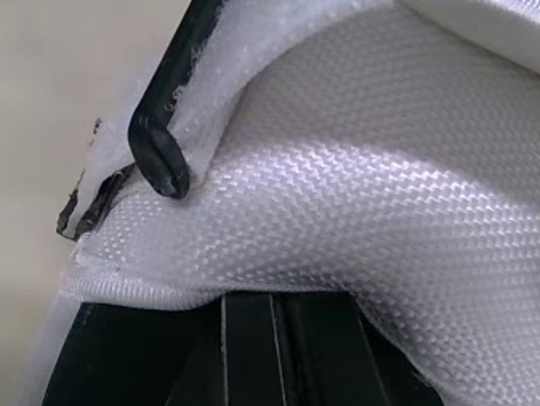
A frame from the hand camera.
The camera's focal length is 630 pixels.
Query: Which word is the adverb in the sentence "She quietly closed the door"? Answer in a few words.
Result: The word "quietly"
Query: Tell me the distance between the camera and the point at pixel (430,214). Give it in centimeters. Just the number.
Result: 7.8
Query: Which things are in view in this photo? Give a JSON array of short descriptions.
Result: ["white woven material", "black bent strip", "dark gripper parts", "plain beige background"]
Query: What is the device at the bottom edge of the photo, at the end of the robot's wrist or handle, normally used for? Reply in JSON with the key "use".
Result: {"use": "gripping and holding objects"}
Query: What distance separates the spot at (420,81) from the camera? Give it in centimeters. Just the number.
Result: 8.3
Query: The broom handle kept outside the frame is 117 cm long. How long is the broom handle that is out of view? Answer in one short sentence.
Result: The broom handle is 117 cm long.
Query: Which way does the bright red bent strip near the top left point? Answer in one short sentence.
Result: The bent strip near the top left is black, not red, and its bent end points down and to the right.
